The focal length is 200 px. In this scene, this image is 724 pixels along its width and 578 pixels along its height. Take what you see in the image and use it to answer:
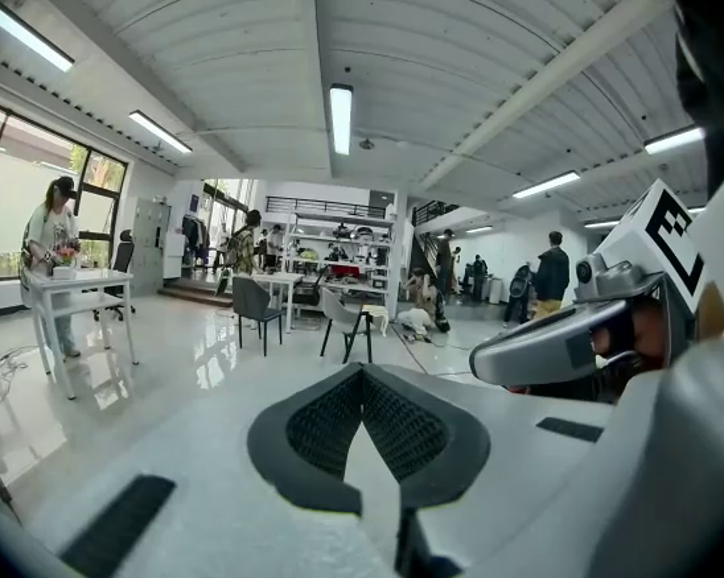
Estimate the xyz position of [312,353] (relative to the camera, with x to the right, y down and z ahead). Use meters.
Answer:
(-0.553, 0.730, 2.192)

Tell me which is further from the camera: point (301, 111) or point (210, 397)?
point (301, 111)

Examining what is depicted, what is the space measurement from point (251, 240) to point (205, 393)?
186.5 cm

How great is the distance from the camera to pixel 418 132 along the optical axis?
6.884 ft

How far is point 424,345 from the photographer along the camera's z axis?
8.932 feet

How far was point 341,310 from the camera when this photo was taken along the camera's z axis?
1722 mm

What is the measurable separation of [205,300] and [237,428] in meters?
3.084

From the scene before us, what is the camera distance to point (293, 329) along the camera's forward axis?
2788 mm

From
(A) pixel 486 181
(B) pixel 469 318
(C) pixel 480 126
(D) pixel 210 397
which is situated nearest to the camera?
(D) pixel 210 397

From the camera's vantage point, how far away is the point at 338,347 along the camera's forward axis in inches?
95.12

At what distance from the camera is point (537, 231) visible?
3913 mm

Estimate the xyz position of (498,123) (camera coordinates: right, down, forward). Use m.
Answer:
(1.461, -1.695, 1.432)

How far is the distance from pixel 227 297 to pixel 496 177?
5.446 metres

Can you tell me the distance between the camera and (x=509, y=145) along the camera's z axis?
1.932m

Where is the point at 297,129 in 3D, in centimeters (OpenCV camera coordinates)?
(-87.3, -214.0, 213.3)

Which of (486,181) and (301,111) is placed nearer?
(301,111)

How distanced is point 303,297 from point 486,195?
4.373 m

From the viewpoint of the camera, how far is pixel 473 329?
3.596 metres

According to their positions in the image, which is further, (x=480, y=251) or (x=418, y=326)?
(x=480, y=251)

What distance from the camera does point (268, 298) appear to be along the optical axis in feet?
5.911

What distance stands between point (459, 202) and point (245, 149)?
4.455m

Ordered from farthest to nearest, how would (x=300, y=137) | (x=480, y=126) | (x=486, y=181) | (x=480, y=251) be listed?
(x=480, y=251) → (x=486, y=181) → (x=300, y=137) → (x=480, y=126)

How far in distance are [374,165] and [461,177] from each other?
1.660 m
